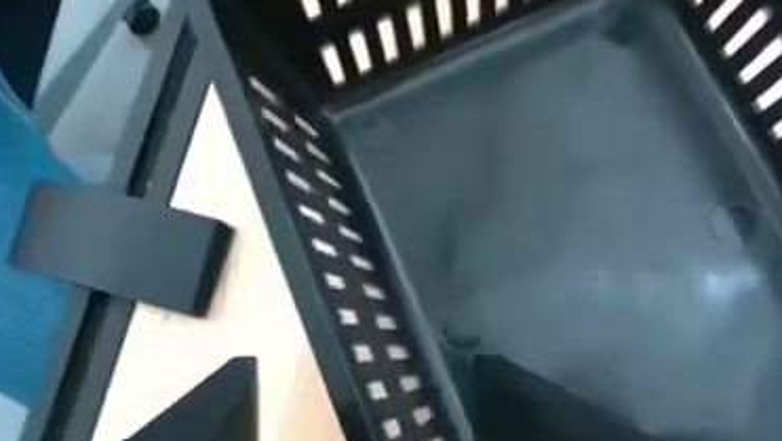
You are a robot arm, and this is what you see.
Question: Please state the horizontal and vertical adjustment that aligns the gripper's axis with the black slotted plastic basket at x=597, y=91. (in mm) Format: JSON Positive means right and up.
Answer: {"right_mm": 60, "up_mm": 37}

